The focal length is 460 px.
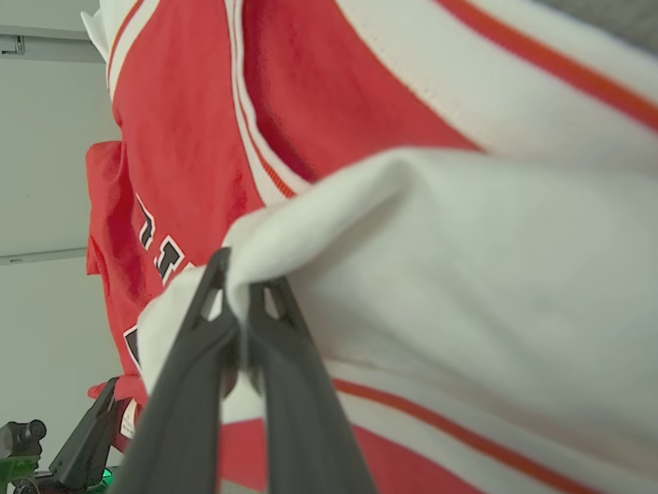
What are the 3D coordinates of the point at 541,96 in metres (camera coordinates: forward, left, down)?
(0.074, -0.031, -0.022)

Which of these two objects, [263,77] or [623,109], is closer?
[623,109]

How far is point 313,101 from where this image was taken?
0.359 feet

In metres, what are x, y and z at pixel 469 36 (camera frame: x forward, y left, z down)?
(0.079, -0.023, -0.034)

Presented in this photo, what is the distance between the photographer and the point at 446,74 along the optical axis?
84 mm

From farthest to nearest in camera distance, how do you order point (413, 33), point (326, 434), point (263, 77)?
1. point (263, 77)
2. point (413, 33)
3. point (326, 434)

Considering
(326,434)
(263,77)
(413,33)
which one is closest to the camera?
(326,434)

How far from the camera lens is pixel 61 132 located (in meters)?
0.84

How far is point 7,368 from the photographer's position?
1.12 meters

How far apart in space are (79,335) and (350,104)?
142.4 cm

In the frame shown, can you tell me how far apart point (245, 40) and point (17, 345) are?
1.38m

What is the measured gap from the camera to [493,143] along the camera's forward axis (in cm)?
8.2

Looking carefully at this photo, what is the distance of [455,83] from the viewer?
0.274 feet

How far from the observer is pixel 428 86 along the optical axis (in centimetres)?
8.8

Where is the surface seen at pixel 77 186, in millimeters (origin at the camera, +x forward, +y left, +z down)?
(1039, 619, -149)

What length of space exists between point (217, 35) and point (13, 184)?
1.04 m

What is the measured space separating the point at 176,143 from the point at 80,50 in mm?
696

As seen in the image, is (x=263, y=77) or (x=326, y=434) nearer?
(x=326, y=434)

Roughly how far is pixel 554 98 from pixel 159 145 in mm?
140

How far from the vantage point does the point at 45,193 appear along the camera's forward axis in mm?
1011

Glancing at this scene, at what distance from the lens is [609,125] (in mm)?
69

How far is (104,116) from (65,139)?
0.10 metres
